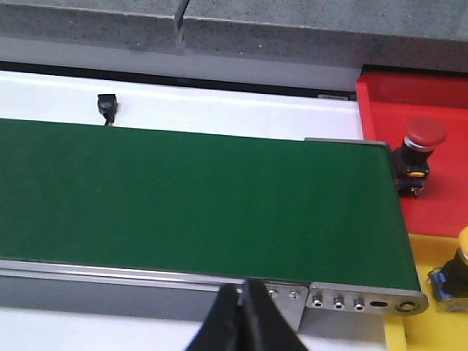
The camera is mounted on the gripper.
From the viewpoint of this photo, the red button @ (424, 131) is 39 cm away.
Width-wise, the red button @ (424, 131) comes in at 3 cm.
